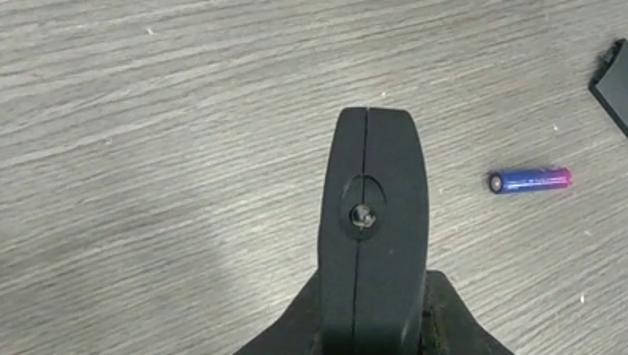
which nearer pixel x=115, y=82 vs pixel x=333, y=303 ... pixel x=333, y=303
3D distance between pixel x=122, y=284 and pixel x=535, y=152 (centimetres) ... 19.8
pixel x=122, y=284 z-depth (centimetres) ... 24.0
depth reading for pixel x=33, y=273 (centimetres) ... 23.0
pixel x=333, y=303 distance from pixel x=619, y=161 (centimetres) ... 30.8
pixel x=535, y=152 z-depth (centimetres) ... 32.3
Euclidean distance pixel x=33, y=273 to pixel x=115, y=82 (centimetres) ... 6.9
